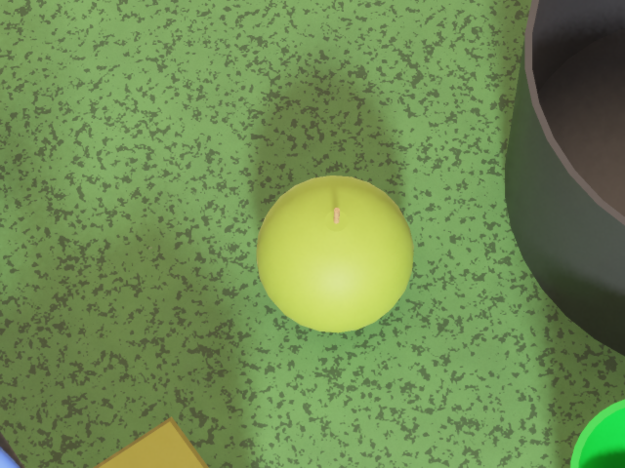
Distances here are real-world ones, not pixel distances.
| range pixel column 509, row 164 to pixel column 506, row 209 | 2.9 centimeters |
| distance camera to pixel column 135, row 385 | 85.6 centimeters |
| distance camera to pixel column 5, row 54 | 93.3 centimeters |
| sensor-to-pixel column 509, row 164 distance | 87.6 centimeters |
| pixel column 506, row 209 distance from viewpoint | 89.8 centimeters |
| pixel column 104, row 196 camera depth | 89.9 centimeters |
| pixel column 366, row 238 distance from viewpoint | 82.1 centimeters |
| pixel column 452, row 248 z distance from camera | 88.8 centimeters |
